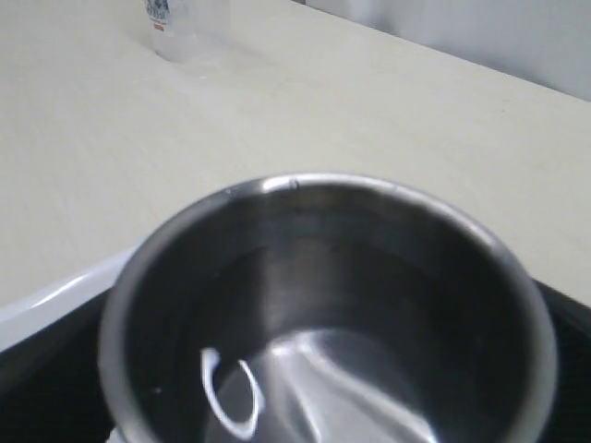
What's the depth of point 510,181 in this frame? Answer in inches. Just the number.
10.2
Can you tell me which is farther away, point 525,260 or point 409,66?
point 409,66
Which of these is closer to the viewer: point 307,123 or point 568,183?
point 568,183
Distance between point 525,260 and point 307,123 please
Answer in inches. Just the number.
6.4
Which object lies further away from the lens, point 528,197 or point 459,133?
point 459,133
